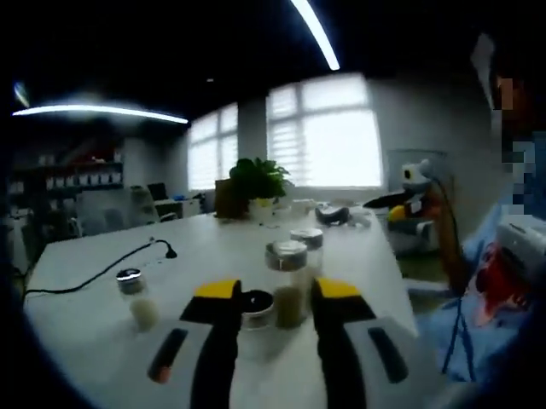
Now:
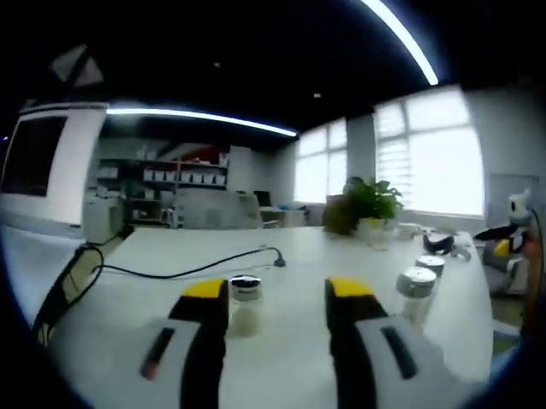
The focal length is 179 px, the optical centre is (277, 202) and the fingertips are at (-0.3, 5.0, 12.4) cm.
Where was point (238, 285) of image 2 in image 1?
[122, 280]
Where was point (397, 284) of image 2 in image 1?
[266, 260]
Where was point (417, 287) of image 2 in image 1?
[287, 260]
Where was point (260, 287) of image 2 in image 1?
[142, 278]
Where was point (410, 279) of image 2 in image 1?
[276, 252]
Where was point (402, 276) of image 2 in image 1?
[269, 251]
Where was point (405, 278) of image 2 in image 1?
[272, 252]
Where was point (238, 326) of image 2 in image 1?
[139, 322]
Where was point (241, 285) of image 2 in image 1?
[124, 279]
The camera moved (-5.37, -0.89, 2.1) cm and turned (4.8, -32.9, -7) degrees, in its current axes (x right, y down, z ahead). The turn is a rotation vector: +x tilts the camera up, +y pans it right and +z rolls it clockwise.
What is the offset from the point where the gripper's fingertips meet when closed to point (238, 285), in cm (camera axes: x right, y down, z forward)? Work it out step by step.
Same point in image 1: (122, 280)
Lens distortion: too large to triangulate
Estimated depth ≈ 21.1 cm
Right of the camera ≈ -5.2 cm
Down from the camera ≈ 10.9 cm
From the fingertips = (right, down, depth) - fingertips = (-5.2, 10.9, 21.1) - (-0.3, 5.0, 12.4) = (-4.9, 5.9, 8.7) cm
Would closing now pinch that exact spot? no
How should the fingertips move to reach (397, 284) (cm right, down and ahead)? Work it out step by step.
Same point in image 1: (266, 260)
Lens distortion: too large to triangulate
Estimated depth ≈ 16.8 cm
Right of the camera ≈ 15.0 cm
Down from the camera ≈ 10.2 cm
From the fingertips = (right, down, depth) - fingertips = (15.0, 10.2, 16.8) - (-0.3, 5.0, 12.4) = (15.3, 5.2, 4.4) cm
Would closing now pinch that exact spot? no
